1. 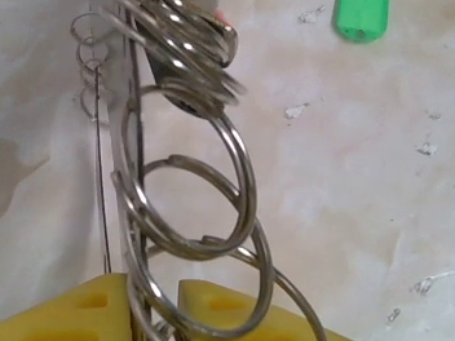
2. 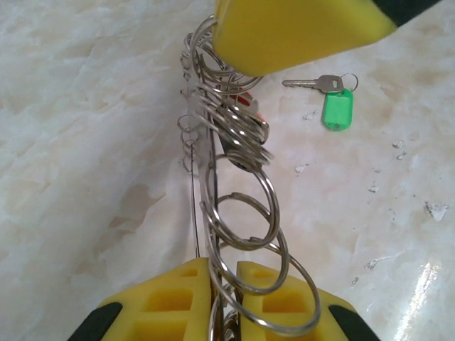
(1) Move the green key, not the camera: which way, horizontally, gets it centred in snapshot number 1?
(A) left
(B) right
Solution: (A) left
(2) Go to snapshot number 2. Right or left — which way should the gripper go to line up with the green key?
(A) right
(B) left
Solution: (A) right
